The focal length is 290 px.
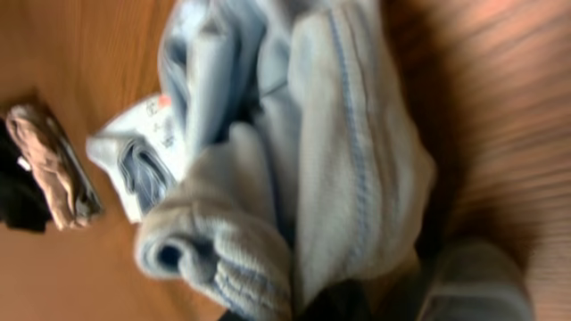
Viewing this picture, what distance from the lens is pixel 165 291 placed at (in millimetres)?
576

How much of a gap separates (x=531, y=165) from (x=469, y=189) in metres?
0.023

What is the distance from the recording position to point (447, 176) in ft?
0.412

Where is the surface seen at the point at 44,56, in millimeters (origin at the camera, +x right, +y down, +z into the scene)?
(-424, -182, 509)

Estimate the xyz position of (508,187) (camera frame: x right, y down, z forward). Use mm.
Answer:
(88, 11, 112)

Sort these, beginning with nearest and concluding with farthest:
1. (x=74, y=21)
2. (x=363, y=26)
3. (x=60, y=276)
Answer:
(x=363, y=26) < (x=74, y=21) < (x=60, y=276)

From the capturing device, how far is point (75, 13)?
0.340 m

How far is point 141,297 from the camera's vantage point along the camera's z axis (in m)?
0.797

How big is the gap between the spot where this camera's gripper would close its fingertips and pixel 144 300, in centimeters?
85.6

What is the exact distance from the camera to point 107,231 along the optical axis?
761 mm

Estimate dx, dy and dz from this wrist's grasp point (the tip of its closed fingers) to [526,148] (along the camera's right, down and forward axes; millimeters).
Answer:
(88, -39, 9)

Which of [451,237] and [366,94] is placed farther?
[451,237]

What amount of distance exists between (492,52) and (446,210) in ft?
0.226

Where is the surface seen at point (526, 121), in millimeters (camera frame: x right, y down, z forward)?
(86, -13, 101)

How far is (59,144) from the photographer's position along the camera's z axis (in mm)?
653

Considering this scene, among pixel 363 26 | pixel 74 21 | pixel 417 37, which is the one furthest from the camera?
pixel 74 21

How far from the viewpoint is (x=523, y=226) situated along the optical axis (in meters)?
0.113

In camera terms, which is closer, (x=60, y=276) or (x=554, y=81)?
(x=554, y=81)

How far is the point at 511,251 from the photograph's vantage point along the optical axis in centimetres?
12.0

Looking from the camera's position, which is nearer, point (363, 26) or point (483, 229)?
point (363, 26)

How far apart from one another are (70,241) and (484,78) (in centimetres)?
115.2

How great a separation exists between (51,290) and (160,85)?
3.265ft

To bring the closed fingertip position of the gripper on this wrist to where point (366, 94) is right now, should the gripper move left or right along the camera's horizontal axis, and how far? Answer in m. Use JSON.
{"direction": "right", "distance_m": 0.024}

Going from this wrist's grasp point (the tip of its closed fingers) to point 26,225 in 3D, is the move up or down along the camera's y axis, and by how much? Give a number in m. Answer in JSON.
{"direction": "down", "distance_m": 0.118}

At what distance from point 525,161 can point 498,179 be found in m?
0.012

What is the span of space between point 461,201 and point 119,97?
1.189 feet

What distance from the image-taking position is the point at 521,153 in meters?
0.105
